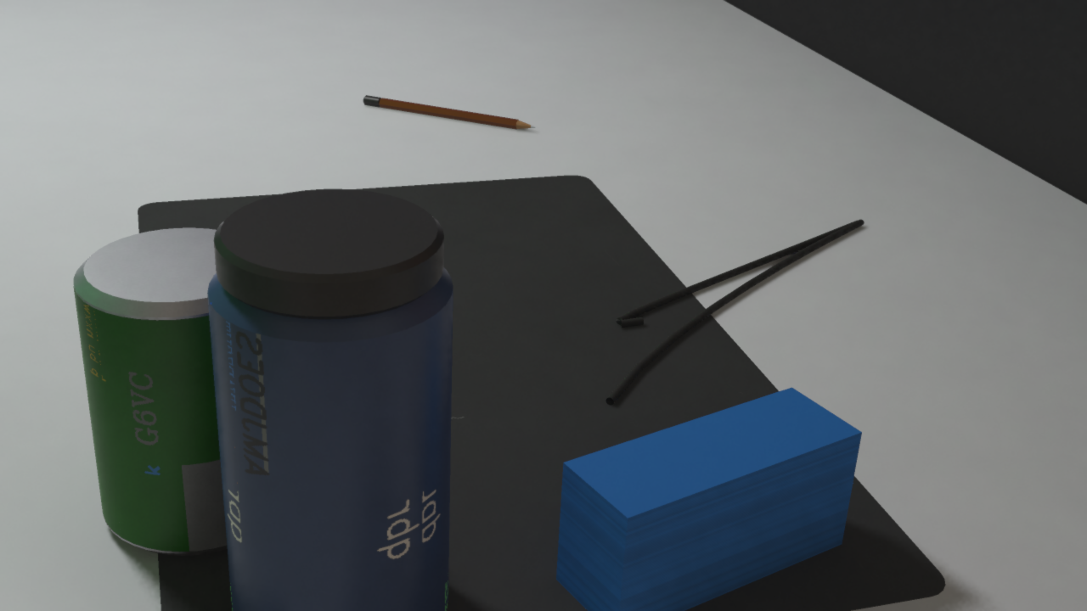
- What distance is the pencil at pixel (446, 113) from the camera at in inches?
- around 39.0 inches
- Can you tell how much farther the camera is from the block at pixel (705, 505) than from the jar at pixel (334, 402) in inches?
- around 3.0 inches
- which is nearer, point (464, 366) or point (94, 345)
- point (94, 345)
- Distance from camera: which is greater, point (647, 597) or point (975, 245)?
- point (975, 245)
- depth of point (452, 540)
Answer in inches.
- around 20.6 inches
- Are the camera and point (723, 543) separated by more than 9.7 inches? Return a boolean.
- true
